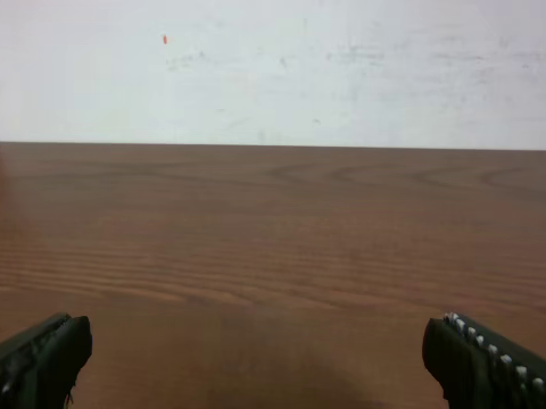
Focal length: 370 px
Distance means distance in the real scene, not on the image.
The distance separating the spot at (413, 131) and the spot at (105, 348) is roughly 0.522 m.
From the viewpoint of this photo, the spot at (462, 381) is 0.083 m away.
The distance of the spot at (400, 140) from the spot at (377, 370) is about 0.421 m.
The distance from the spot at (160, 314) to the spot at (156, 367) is 0.051 m.
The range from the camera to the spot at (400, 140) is 0.600 m.
